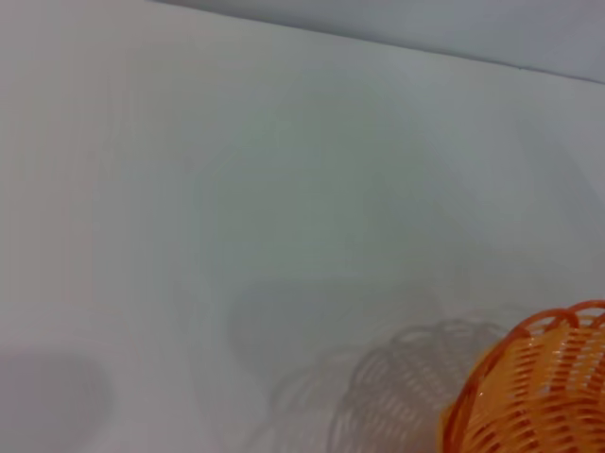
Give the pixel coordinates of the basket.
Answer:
(544, 395)

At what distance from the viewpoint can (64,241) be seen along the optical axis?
19.4 cm

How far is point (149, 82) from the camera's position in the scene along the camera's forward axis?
25.1cm

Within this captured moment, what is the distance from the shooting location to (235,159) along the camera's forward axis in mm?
253

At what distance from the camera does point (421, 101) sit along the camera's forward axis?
1.172 feet

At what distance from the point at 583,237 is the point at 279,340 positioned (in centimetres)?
24.5

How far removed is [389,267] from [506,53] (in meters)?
0.270

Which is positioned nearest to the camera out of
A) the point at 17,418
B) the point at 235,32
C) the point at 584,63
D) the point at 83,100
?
the point at 17,418

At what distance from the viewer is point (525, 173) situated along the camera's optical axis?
375 mm

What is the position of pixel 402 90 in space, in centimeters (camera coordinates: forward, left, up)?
(35.3, -6.5, 8.5)

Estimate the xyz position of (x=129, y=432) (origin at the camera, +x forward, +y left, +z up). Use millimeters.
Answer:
(175, 50, -62)

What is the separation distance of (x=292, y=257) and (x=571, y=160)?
0.892 feet

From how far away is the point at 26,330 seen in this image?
0.174 meters

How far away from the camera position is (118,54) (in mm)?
251

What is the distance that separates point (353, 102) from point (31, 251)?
0.194m

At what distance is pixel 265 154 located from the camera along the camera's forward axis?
265 millimetres

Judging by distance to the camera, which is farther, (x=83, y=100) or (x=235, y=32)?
(x=235, y=32)

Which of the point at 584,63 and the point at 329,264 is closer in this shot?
the point at 329,264
